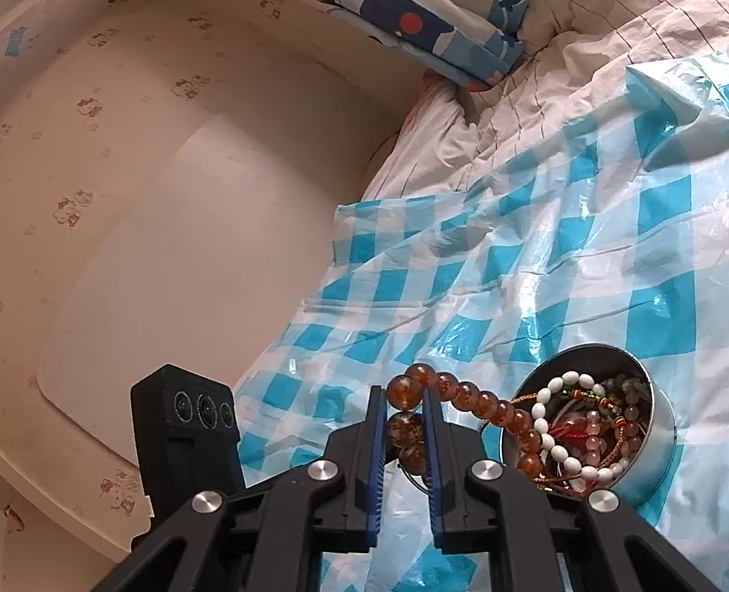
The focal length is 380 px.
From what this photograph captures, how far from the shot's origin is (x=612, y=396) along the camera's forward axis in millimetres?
172

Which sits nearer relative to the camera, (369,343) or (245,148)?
(369,343)

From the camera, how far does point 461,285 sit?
0.466m

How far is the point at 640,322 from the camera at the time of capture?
0.199 meters

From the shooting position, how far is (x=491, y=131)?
0.640 m

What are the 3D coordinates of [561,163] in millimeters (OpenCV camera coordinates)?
(243, -170, 403)

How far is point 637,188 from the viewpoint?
264 mm

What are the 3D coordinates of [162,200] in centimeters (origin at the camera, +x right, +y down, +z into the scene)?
(-55.5, -26.0, 89.5)

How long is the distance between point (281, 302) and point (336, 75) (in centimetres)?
83.7

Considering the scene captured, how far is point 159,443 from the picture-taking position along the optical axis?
0.509ft

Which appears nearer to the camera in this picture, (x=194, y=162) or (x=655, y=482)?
(x=655, y=482)

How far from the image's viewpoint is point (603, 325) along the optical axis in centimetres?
22.8

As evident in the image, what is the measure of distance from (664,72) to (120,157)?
1.195m

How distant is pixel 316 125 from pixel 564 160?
0.890 metres

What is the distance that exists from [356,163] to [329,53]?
17.51 inches

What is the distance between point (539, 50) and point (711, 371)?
822mm

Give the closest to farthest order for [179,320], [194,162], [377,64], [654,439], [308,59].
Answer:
[654,439] < [179,320] < [194,162] < [377,64] < [308,59]

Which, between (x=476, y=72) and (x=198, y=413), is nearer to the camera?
(x=198, y=413)

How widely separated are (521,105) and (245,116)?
2.675 ft

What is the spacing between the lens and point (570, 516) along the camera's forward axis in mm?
62

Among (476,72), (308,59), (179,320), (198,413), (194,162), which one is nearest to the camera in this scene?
(198,413)

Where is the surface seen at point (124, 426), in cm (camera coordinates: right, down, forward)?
(-59.9, 30.9, 74.2)

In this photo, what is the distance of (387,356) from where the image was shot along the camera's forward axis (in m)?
0.511
